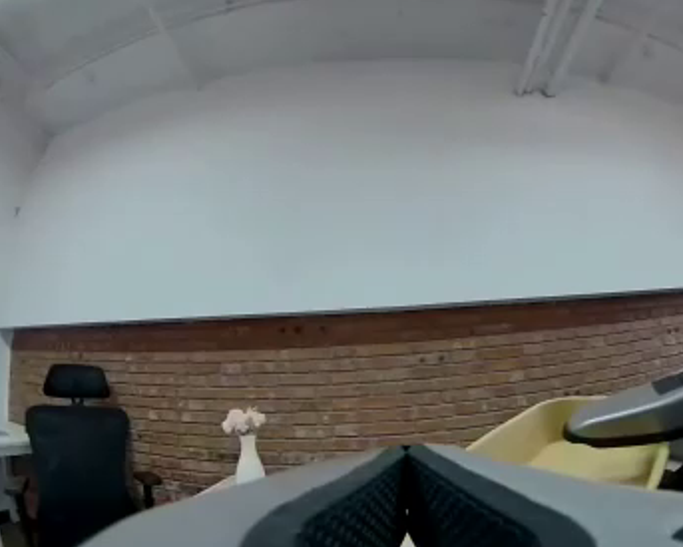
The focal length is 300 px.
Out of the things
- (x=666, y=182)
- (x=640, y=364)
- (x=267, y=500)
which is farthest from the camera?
(x=666, y=182)

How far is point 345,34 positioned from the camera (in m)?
1.70

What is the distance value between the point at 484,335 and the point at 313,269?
86.1 cm

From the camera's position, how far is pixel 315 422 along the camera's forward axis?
1.28 metres

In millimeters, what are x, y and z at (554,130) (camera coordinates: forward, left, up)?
(1480, -1256, 921)

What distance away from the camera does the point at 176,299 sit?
1.44m

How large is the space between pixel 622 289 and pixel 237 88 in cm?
261.9

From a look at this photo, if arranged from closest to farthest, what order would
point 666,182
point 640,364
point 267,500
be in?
point 267,500
point 640,364
point 666,182

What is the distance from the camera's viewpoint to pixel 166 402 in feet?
4.66

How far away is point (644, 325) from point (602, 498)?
196.2cm

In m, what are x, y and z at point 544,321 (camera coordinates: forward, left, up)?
(1.266, -1.001, -0.228)

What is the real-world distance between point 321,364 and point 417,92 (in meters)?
1.67

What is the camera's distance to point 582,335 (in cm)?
120.6

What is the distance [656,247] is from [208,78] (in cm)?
310.9

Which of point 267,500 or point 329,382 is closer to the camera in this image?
point 267,500

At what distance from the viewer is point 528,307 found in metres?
1.30

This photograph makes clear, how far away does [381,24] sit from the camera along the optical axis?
5.281 feet

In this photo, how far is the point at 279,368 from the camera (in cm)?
138.9

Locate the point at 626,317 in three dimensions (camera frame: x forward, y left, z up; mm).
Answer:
(1188, -1540, -214)

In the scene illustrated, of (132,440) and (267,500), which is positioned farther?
(132,440)

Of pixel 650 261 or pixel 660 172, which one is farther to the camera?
pixel 660 172

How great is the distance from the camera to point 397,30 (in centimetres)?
163.8

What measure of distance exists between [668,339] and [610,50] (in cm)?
203.5
